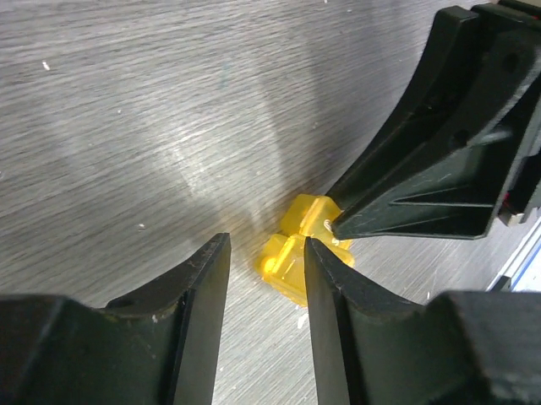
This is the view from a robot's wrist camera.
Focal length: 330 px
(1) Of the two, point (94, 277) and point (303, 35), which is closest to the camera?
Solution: Point (94, 277).
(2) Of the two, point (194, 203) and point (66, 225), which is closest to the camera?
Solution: Point (66, 225).
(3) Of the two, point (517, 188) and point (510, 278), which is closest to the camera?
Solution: Point (517, 188).
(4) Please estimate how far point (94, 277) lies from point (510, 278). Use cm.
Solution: 56 cm.
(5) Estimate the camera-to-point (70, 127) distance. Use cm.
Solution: 13 cm.
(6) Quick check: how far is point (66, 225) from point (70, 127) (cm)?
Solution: 4 cm.
